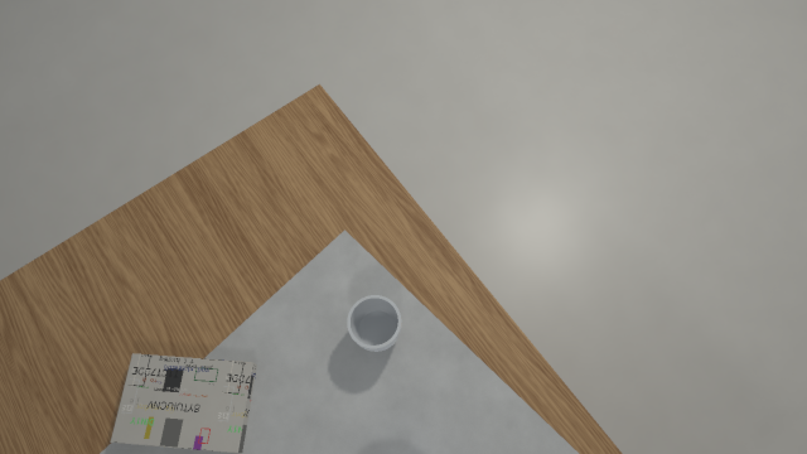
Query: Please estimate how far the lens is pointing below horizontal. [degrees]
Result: 68
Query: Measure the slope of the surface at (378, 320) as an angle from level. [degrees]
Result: 0
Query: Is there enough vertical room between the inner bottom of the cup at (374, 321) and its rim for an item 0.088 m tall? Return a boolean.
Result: false
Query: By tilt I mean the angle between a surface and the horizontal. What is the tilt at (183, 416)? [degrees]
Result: 0
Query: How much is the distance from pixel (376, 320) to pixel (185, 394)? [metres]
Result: 0.230
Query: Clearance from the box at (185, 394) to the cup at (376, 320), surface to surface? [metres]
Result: 0.117
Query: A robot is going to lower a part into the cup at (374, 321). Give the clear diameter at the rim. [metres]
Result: 0.054
